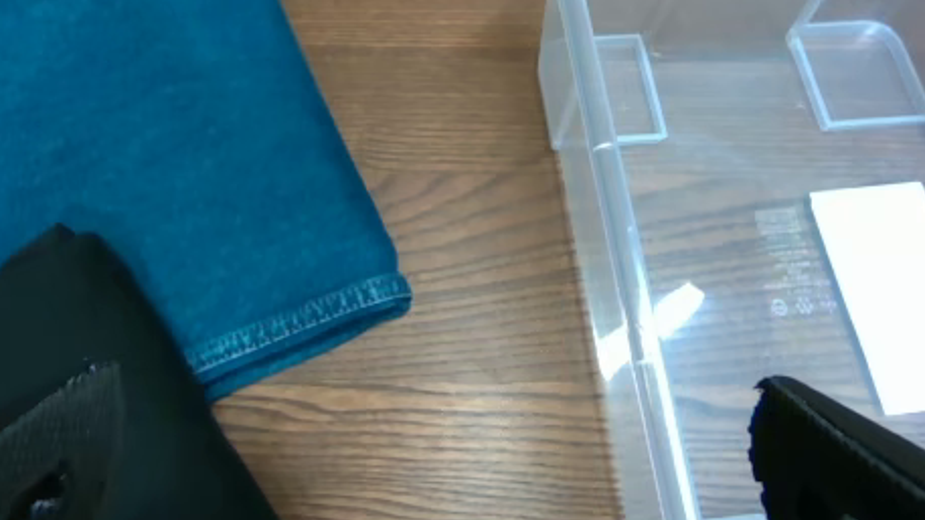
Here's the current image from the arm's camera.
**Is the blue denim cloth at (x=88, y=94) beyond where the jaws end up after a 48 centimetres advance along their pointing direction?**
nope

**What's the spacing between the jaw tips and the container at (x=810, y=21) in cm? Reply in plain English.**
Roughly 42.3 centimetres.

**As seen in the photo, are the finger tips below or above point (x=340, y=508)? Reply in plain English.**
In the photo, the finger tips are above point (x=340, y=508).

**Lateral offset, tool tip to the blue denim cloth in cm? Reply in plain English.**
About 18.5 centimetres left, I think.

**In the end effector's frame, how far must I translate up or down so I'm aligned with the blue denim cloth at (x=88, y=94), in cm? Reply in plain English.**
It's 4.6 centimetres down in the gripper's frame.

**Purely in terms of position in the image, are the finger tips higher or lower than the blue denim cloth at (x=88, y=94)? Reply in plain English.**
The finger tips are lower in the image.

